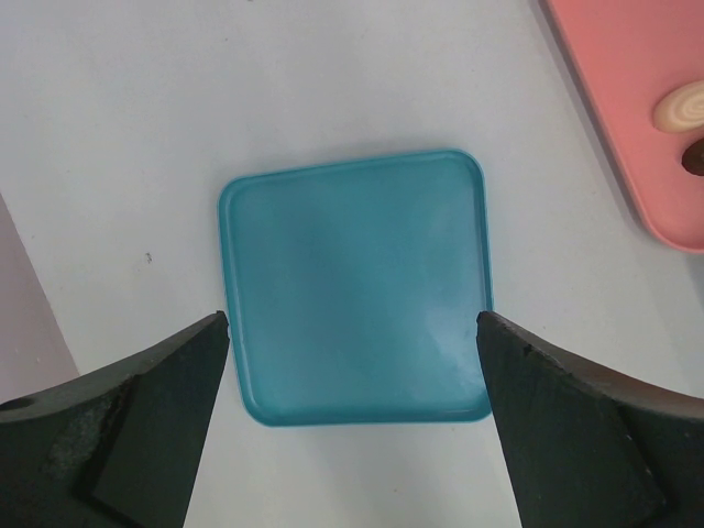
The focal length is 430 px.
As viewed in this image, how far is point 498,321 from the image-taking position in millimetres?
129

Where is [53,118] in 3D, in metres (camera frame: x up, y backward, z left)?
(0.114, -0.325, 0.231)

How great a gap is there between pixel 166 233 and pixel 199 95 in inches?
4.09

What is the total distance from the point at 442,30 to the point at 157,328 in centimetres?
29.6

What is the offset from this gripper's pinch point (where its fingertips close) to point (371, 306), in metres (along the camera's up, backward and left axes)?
(-0.010, -0.154, -0.013)

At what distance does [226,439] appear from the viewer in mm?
337

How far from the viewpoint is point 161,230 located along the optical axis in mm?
322

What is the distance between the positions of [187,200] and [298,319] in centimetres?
12.0

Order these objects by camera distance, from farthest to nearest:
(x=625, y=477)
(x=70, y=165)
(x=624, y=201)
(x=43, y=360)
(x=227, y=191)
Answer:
(x=43, y=360)
(x=70, y=165)
(x=227, y=191)
(x=624, y=201)
(x=625, y=477)

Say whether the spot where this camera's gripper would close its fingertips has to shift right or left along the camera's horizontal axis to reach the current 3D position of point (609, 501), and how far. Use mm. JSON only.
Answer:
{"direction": "right", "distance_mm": 45}

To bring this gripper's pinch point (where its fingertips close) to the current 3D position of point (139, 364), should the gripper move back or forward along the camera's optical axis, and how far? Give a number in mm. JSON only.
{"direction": "back", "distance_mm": 52}

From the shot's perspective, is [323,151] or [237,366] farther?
[237,366]

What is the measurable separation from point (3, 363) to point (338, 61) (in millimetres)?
355

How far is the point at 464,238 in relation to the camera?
0.947ft

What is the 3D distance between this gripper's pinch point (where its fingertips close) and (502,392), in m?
0.054

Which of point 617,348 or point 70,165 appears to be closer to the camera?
point 617,348

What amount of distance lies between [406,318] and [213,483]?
208 millimetres

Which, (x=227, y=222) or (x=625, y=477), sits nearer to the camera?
(x=625, y=477)

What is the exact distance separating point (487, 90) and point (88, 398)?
27.7cm

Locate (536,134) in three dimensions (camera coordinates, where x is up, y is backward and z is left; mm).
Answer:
(85, -275, -116)

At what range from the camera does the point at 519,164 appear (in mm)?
278

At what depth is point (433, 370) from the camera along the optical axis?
0.302 m

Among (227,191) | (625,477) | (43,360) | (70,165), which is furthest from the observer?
(43,360)

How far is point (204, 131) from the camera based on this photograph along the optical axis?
12.15 inches

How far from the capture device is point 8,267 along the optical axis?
349 mm

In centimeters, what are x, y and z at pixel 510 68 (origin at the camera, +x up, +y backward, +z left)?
(12.7, -27.2, -9.9)

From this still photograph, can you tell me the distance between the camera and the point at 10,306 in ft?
1.156
